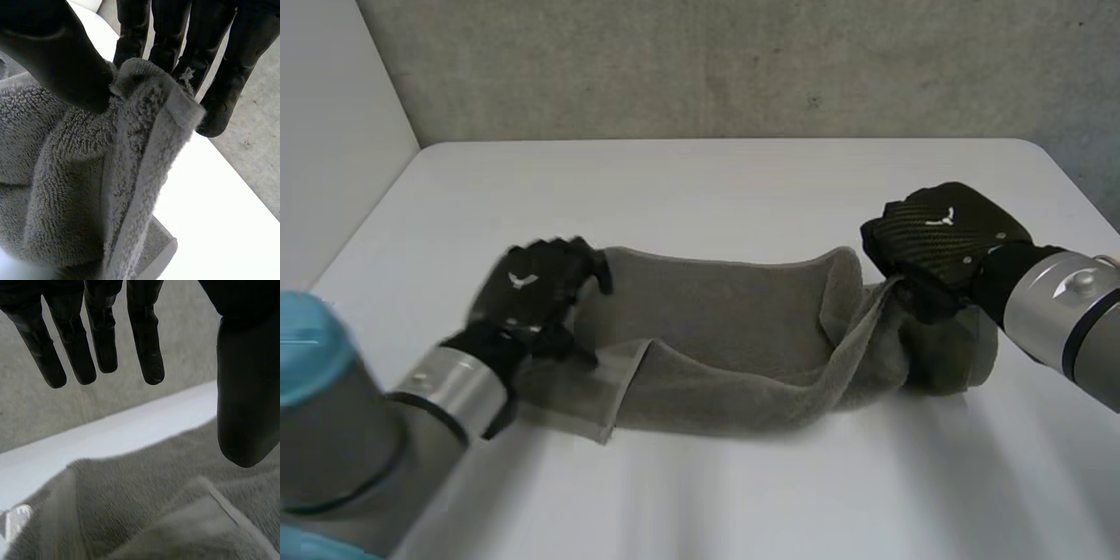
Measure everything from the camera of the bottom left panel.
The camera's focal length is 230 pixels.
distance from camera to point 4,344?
The depth is 58.0cm.
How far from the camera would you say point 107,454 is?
Around 42.5cm.
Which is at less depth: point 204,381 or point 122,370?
Point 122,370 is the nearer one.
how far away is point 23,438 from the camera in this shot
The depth is 62.5cm.
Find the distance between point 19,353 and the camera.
It's roughly 59.7cm from the lens.
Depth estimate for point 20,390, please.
Roughly 60.9cm.
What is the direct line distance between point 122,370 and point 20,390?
Just about 30.2cm.
